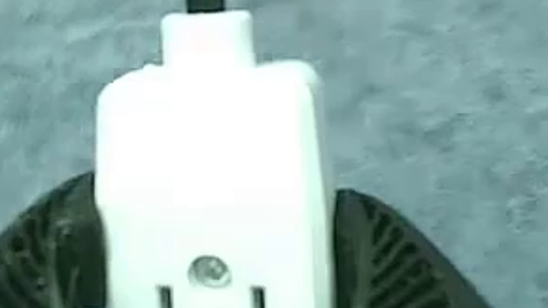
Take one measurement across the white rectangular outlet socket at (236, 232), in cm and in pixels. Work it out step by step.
Real size ≈ 3.1 cm
Edge pixels: (104, 232), (329, 232)
Apparent size = 329 - 104 = 225 px
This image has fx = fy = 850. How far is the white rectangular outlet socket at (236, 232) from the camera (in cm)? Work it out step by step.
Depth = focal length * real size / apparent size = 850 * 3.1 / 225 = 11.7 cm
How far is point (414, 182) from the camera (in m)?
0.20
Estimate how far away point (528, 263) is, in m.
0.20
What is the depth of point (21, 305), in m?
0.10
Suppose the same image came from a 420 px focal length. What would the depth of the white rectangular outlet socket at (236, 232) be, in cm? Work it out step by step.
Depth = focal length * real size / apparent size = 420 * 3.1 / 225 = 5.8 cm
